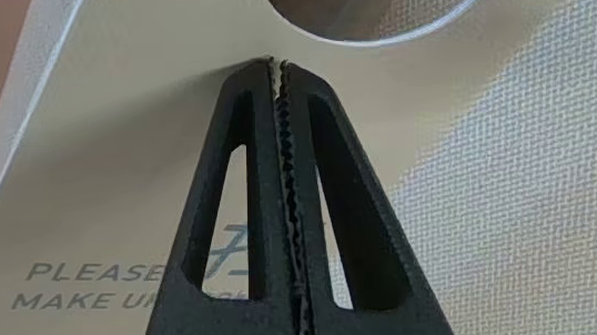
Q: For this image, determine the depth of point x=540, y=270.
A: 180 mm
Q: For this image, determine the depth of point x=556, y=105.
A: 166 mm
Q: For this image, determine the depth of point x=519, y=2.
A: 156 mm
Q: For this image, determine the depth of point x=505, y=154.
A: 175 mm
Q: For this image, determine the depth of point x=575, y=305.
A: 180 mm
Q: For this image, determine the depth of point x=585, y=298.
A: 178 mm
